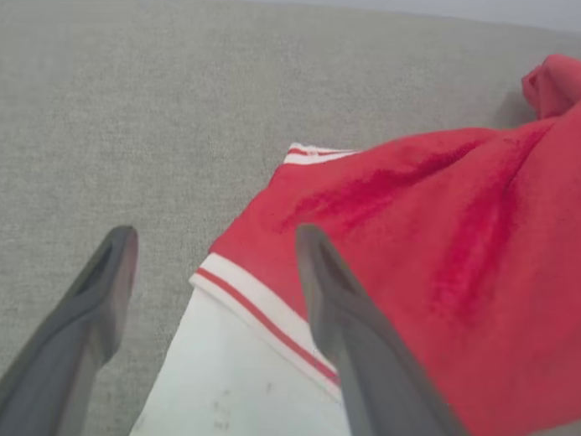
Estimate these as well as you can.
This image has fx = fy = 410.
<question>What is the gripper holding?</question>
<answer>Nothing that can be seen</answer>
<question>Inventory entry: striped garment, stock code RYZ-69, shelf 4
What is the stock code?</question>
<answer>The stock code is RYZ-69.</answer>
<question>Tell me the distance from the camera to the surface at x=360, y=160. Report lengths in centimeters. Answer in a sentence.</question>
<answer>The z-distance from the camera to the surface at x=360, y=160 is 21.9 cm.</answer>
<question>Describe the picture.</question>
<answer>A red and white piece of fabric with striped trim lies on a grey surface, with two dark gripper fingers in the foreground.</answer>
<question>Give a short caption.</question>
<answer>Red and white cloth below an open gripper</answer>
